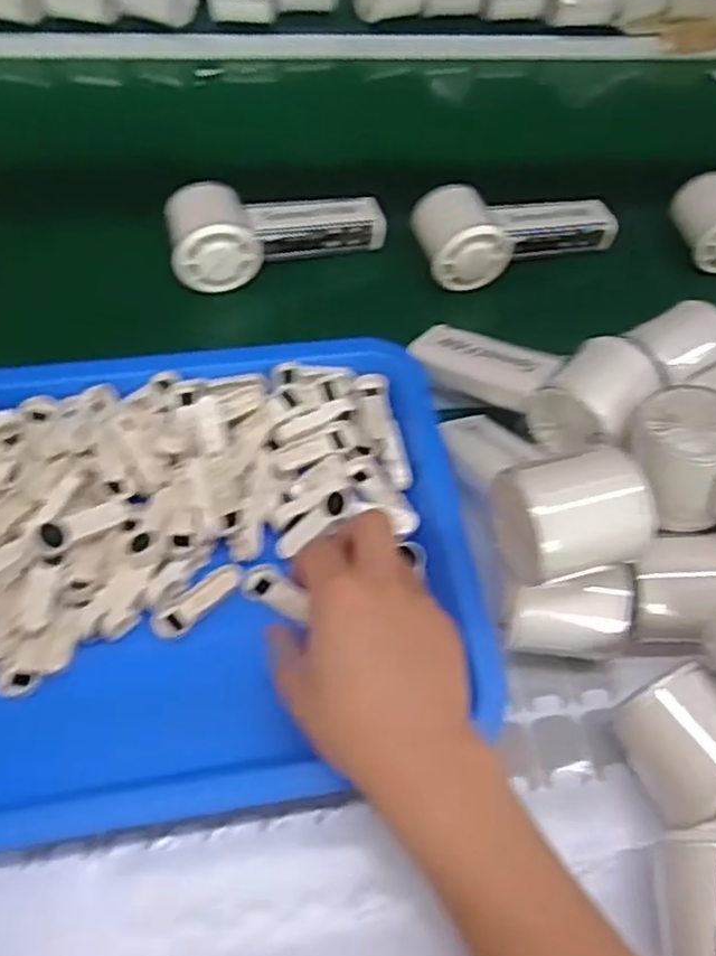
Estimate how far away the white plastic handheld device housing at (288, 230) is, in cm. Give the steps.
Endpoints: (167, 232), (386, 232)
Physical span ≈ 16.1 cm
Apparent span = 386 - 167 = 219 px
Focal length ≈ 750 px
Distance from the camera = focal length × physical span / apparent span = 750 × 16.1 / 219 = 55.1 cm
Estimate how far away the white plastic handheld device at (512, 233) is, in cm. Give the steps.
Endpoints: (429, 270), (613, 214)
Physical span ≈ 14.7 cm
Apparent span = √((613 - 429)² + (270 - 214)²) = 192 px
Distance from the camera = focal length × physical span / apparent span = 750 × 14.7 / 192 = 57.4 cm
